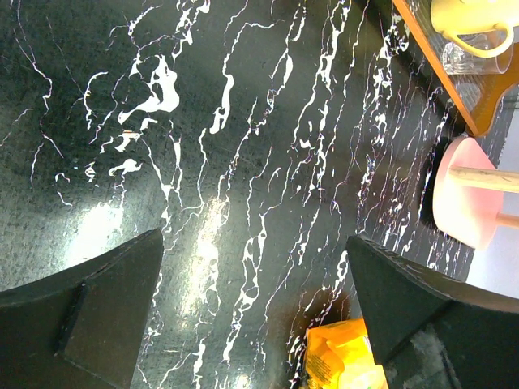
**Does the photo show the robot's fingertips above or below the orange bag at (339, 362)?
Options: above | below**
above

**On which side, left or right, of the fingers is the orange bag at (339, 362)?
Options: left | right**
right

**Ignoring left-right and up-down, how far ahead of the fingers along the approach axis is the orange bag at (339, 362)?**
0.6cm

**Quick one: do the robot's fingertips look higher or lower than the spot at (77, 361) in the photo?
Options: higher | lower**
higher

